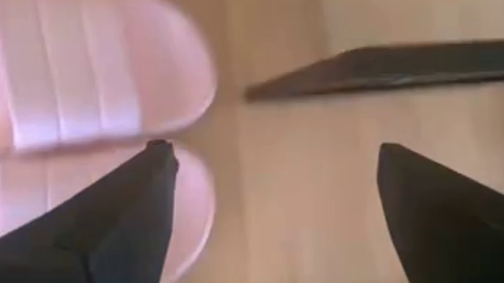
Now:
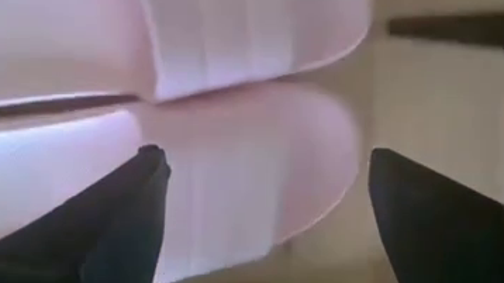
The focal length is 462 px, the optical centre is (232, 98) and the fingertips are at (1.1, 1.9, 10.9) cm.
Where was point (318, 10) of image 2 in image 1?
[171, 80]
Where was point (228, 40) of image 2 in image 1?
[80, 101]
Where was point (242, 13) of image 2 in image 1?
[93, 79]
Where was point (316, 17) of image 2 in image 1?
[168, 85]
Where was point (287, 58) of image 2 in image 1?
[137, 117]
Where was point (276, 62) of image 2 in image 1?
[127, 121]
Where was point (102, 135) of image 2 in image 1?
out of view
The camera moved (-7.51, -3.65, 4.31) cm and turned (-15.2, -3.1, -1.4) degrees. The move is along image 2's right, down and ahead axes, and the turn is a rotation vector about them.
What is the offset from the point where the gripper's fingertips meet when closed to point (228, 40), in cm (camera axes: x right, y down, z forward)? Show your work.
Match in image 1: (80, 101)
Lens distortion: small
With the camera's turn undone = (80, 101) rotated by (15.2, 3.1, 1.4) degrees = (104, -27)
Disparity in x = 104 - 228 = -124 px
Pixels from centre = 104 - 232 = -128 px
Depth = (focal length × move right - pixels from centre × move ahead) / disparity = (462 × (-7.51) - (-128) × 4.31) / (-124) = (-3469.62 - (-551.68)) / (-124) = -2917.94 / (-124) = 23.5 cm
Right of the camera = (x - centre x) × depth / focal length = (228 - 232) × 23.5 / 462 = -0.2 cm
Down from the camera = (y - centre y) × depth / focal length = (40 - 98) × 23.5 / 462 = -3.0 cm
From the fingertips = (right, down, depth) - fingertips = (-0.2, -3.0, 23.5) - (1.1, 1.9, 10.9) = (-1.3, -4.9, 12.6) cm
Between the fingers? no
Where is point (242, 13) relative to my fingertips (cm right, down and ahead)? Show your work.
Match in image 1: (93, 79)
Lens distortion: small
With the camera's turn undone = (93, 79) rotated by (15.2, 3.1, 1.4) degrees = (116, -50)
Disparity in x = 116 - 242 = -126 px
Pixels from centre = 116 - 232 = -116 px
Depth = (focal length × move right - pixels from centre × move ahead) / disparity = (462 × (-7.51) - (-116) × 4.31) / (-126) = (-3469.62 - (-499.96)) / (-126) = -2969.66 / (-126) = 23.6 cm
Right of the camera = (x - centre x) × depth / focal length = (242 - 232) × 23.6 / 462 = 0.5 cm
Down from the camera = (y - centre y) × depth / focal length = (13 - 98) × 23.6 / 462 = -4.3 cm
From the fingertips = (right, down, depth) - fingertips = (0.5, -4.3, 23.6) - (1.1, 1.9, 10.9) = (-0.6, -6.2, 12.7) cm
Between the fingers? no
